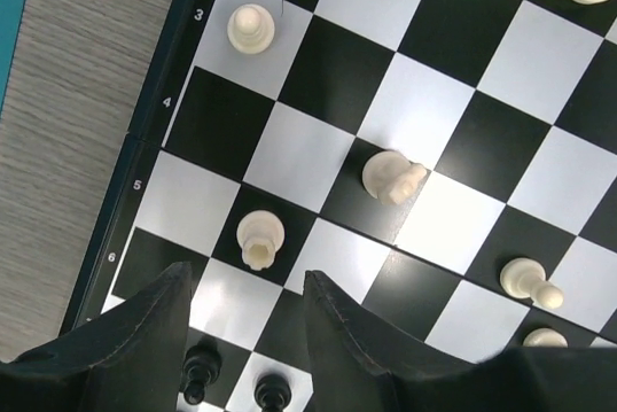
* **the white pawn seen at <523, 274> len:** 2.2cm
* **estimated depth of the small cream plastic pawn seen at <260, 225>:** 16.8cm
* **the white pawn seen at <523, 274> distance from lens:** 16.7cm
